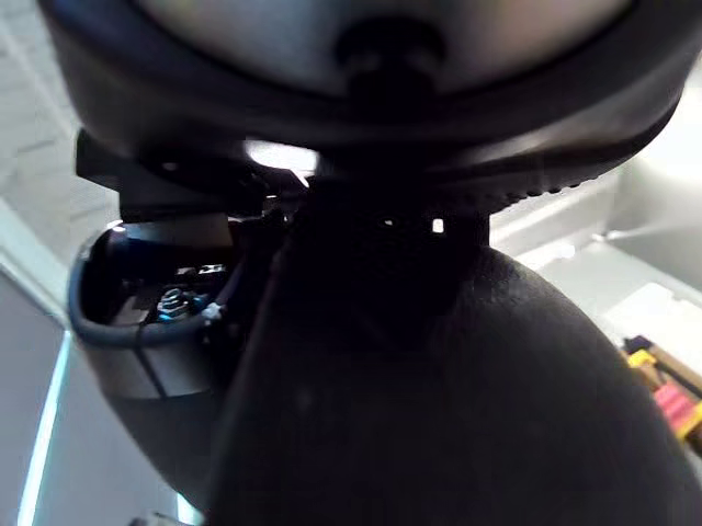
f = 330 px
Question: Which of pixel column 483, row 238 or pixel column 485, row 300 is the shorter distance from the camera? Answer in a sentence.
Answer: That's pixel column 485, row 300.

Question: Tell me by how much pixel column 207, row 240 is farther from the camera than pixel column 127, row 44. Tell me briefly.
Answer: Roughly 2.6 centimetres.

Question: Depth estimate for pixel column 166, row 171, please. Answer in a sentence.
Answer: Its depth is about 6.2 centimetres.

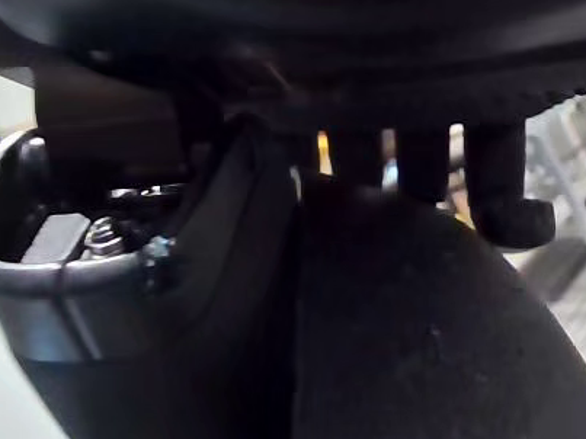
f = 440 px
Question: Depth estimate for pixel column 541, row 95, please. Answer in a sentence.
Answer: Its depth is about 6.5 centimetres.

